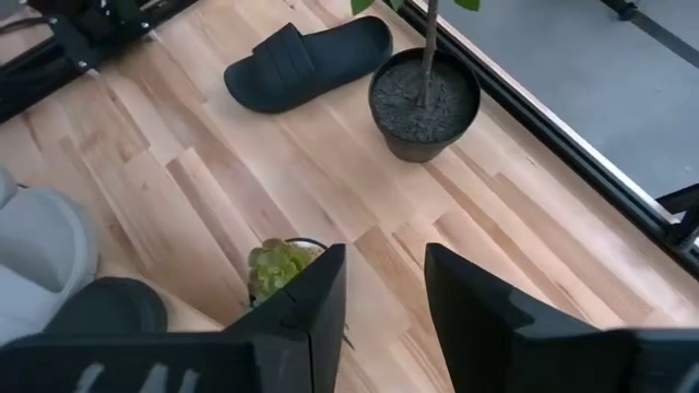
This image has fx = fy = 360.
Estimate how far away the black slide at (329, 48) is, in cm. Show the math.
Real size ~ 24.5 cm
Edges: (231, 93), (384, 23)
Size in pixels = sqrt((384 - 231)**2 + (93 - 23)**2) = 168 px
Distance = focal length * real size / size in pixels = 360 * 24.5 / 168 = 52.5 cm
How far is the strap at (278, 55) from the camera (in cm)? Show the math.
Real size ~ 8.1 cm
Edges: (271, 36), (293, 91)
Size in pixels = sqrt((293 - 271)**2 + (91 - 36)**2) = 59 px
Distance = focal length * real size / size in pixels = 360 * 8.1 / 59 = 49.4 cm
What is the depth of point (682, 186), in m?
1.44
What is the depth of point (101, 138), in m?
0.52
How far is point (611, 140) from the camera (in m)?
1.51
